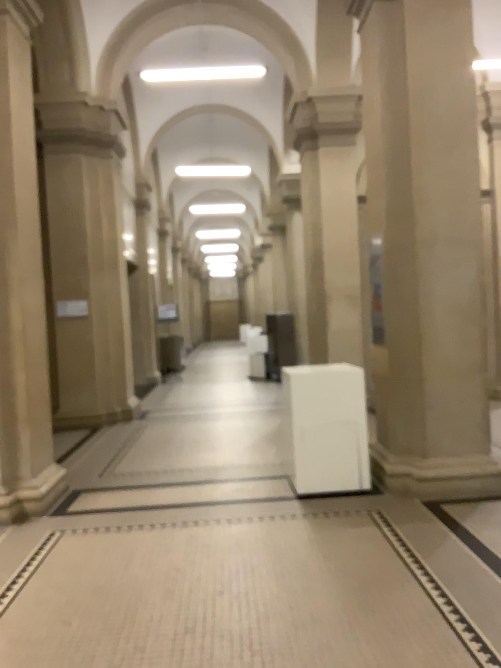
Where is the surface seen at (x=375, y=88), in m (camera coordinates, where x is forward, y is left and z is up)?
(4.62, -1.02, 2.00)

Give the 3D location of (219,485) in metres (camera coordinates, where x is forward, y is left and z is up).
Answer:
(4.83, 0.28, -1.31)

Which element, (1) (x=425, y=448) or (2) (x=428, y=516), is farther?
(1) (x=425, y=448)

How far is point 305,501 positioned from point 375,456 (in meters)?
0.76

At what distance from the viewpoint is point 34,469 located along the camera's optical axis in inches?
183

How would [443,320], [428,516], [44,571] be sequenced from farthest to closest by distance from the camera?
[443,320] > [428,516] > [44,571]

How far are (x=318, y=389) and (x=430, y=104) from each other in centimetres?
240

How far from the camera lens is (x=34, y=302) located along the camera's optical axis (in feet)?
14.9

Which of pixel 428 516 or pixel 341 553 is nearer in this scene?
pixel 341 553

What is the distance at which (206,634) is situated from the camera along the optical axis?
8.63ft

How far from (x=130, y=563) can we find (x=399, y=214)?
10.5 ft

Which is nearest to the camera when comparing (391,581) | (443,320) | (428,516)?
(391,581)

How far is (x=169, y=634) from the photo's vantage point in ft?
8.69

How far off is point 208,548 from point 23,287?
8.07ft

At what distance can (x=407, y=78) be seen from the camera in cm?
448

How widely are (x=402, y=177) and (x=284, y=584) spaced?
314 cm

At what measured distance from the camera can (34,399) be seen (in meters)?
4.59

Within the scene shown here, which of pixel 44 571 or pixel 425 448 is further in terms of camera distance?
pixel 425 448

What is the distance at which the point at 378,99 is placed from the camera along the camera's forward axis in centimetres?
460

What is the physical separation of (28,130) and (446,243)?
3.45 metres

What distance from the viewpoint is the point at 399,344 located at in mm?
4520

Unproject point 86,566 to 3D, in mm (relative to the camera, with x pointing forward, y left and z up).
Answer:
(3396, 997, -1411)

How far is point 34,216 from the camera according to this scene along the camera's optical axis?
4547 mm
